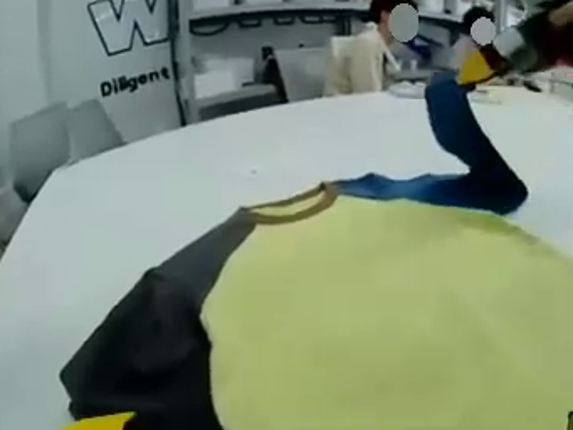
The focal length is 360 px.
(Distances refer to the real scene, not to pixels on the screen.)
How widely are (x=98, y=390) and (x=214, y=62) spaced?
2.343 m

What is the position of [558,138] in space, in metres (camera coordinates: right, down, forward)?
(0.667, -0.221, 0.695)

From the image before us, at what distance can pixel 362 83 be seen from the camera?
1524mm

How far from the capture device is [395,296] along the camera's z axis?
277 millimetres

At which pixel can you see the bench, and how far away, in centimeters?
(148,185), 62.3 centimeters

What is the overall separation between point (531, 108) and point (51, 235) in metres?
1.449

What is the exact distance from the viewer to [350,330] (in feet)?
0.823

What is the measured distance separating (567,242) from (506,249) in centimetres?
8.9

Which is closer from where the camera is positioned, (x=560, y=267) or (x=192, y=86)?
(x=560, y=267)

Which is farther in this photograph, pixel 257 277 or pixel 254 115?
pixel 254 115

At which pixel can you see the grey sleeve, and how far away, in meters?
(148, 353), 0.248 meters

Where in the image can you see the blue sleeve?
[464,146]

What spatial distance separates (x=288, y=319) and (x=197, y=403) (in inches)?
3.91

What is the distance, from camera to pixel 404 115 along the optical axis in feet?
2.980

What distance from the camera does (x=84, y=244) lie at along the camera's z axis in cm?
45.4

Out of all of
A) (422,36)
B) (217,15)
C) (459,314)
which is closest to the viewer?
(459,314)

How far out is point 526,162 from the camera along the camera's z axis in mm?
540

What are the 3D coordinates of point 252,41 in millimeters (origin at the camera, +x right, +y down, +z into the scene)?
(-323, -1396, 2636)

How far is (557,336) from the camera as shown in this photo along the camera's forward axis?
203mm

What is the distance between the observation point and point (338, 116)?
0.928 metres

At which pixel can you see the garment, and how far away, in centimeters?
[434,345], 22.5 centimeters
